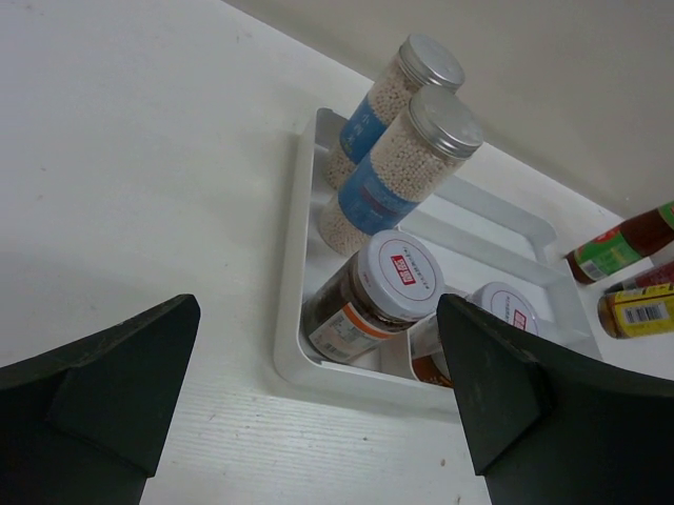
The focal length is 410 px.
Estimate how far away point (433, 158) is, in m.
0.277
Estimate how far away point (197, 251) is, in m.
0.305
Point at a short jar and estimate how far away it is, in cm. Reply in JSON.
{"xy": [402, 276], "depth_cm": 25.4}
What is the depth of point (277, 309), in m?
0.312
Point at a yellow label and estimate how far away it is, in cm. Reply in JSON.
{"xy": [639, 311], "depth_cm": 47.8}
